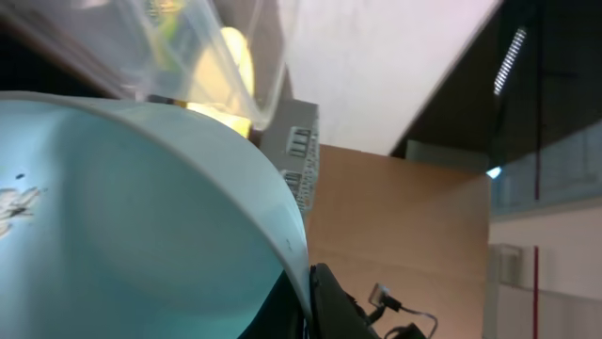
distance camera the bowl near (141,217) 0.136 meters.
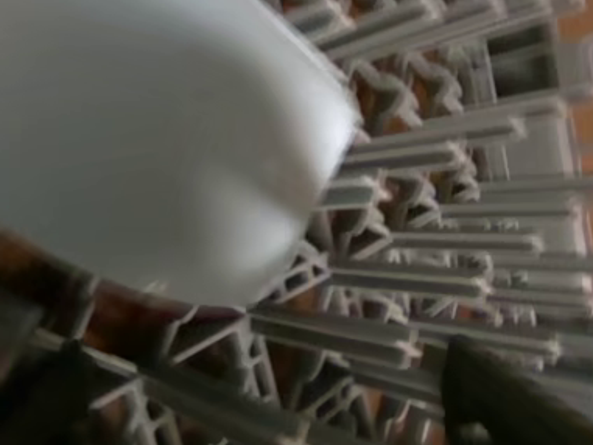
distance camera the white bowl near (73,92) 0.077 meters.
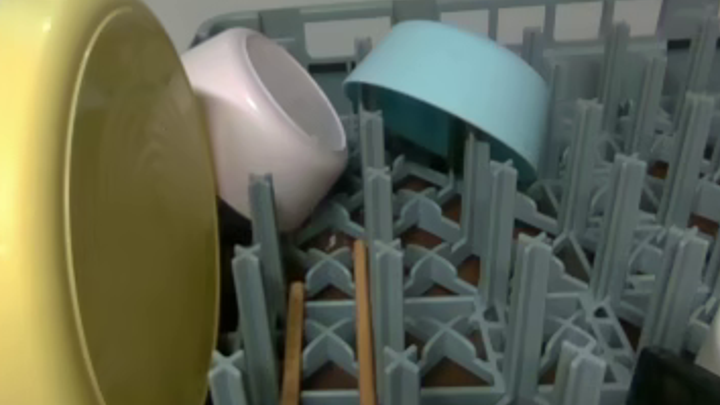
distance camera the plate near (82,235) 0.164 meters.
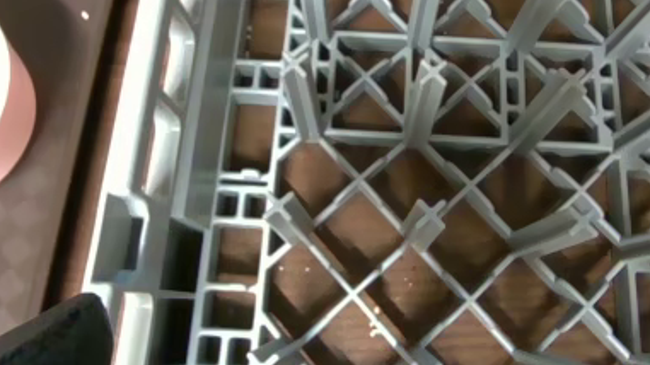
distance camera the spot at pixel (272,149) 0.297 meters.
